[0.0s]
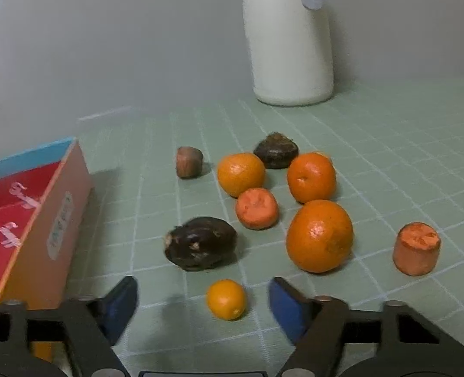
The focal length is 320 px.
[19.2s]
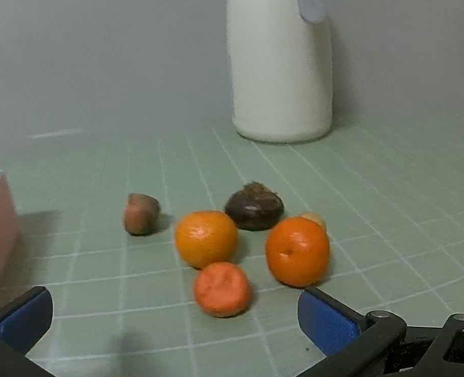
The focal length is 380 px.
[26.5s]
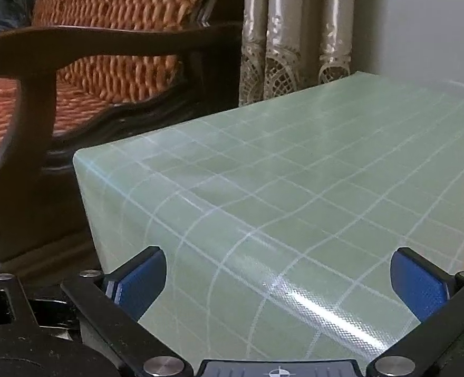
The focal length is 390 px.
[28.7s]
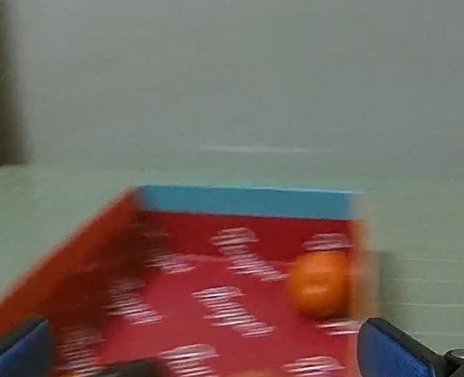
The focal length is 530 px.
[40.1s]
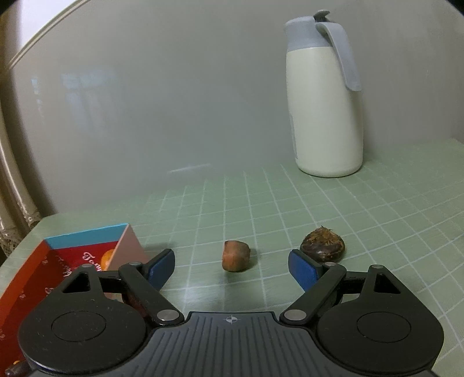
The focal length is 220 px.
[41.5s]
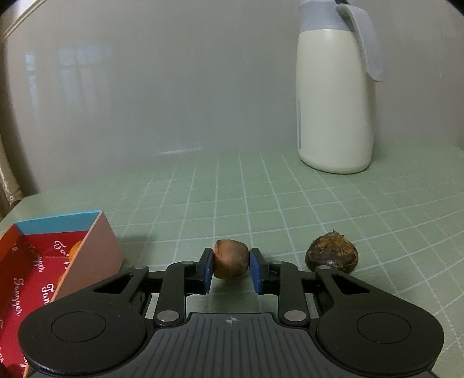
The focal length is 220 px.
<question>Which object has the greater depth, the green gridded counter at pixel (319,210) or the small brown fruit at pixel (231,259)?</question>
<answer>the green gridded counter</answer>
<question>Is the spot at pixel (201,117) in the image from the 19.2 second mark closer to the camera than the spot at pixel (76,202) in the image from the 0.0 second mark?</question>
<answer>no</answer>
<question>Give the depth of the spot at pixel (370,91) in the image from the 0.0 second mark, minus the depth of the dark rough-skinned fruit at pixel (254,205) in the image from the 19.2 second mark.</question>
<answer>23.4 cm</answer>
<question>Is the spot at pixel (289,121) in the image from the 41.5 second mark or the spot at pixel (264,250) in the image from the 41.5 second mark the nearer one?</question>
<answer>the spot at pixel (264,250) in the image from the 41.5 second mark</answer>
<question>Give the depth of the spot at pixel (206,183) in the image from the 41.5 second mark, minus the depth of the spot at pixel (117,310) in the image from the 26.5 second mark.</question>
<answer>23.5 cm</answer>
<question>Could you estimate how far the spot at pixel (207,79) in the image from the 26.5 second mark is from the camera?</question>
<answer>78.7 cm</answer>
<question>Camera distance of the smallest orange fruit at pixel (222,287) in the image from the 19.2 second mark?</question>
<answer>19.4 cm</answer>
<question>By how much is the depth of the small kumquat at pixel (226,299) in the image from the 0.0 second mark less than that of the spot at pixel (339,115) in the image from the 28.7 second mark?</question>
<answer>43.7 cm</answer>
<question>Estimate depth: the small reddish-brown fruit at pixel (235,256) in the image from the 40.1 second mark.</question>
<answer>19.2 cm</answer>
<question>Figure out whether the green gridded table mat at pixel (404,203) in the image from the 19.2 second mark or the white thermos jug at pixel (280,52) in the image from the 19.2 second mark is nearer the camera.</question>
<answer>the green gridded table mat</answer>
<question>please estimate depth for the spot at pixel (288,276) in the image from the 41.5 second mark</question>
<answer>8.8 cm</answer>
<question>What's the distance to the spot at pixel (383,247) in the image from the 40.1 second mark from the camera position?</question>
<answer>18.0 cm</answer>
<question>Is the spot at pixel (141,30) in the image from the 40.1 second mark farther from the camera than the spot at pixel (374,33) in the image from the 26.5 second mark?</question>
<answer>no</answer>
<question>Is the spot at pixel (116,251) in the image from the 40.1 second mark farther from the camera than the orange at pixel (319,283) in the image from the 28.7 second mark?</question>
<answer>no</answer>
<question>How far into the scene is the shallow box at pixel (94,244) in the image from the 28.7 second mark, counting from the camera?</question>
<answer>32.8 cm</answer>
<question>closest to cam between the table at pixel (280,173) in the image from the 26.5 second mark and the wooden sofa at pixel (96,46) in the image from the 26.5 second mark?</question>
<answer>the table</answer>
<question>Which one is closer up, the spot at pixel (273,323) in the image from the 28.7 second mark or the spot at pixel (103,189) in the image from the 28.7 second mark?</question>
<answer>the spot at pixel (273,323) in the image from the 28.7 second mark</answer>
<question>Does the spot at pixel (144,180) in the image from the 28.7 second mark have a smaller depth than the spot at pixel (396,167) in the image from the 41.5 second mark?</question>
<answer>no</answer>
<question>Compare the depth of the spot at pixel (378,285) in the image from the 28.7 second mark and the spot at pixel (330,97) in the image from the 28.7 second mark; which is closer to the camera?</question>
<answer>the spot at pixel (378,285) in the image from the 28.7 second mark</answer>
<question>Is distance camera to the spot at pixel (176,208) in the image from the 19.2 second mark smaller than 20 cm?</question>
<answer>no</answer>
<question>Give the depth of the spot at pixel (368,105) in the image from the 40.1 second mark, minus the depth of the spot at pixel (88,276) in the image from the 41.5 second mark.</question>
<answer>24.6 cm</answer>
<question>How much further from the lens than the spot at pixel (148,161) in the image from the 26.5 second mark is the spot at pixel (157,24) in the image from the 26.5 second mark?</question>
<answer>52.0 cm</answer>
